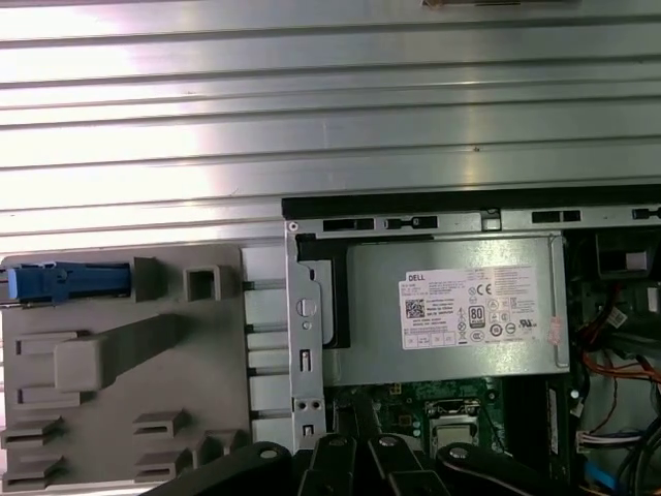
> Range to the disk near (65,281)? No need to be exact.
Looks like 25 cm.
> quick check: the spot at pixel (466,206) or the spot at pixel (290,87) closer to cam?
The spot at pixel (466,206).
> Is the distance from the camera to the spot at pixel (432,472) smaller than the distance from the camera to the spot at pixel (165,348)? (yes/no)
Yes.
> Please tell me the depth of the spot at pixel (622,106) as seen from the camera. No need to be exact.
Looks like 39 cm.
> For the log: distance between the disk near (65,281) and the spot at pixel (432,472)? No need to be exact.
Looks like 25 cm.
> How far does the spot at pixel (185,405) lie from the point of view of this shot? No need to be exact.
The camera is 37 cm from the spot at pixel (185,405).
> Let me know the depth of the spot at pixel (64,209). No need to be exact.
That's 38 cm.
